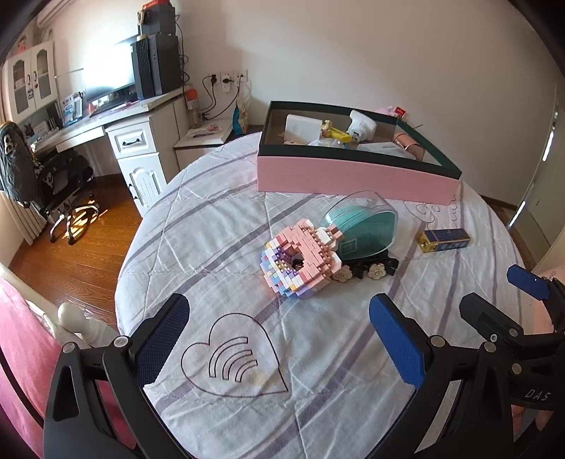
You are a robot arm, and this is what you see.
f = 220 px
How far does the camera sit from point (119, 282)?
Around 162 mm.
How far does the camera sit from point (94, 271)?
Around 941 mm.
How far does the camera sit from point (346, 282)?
Around 165 mm.
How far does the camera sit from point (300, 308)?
Around 149 mm.
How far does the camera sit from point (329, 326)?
Around 138 mm.
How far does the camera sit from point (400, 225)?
Around 215 mm.
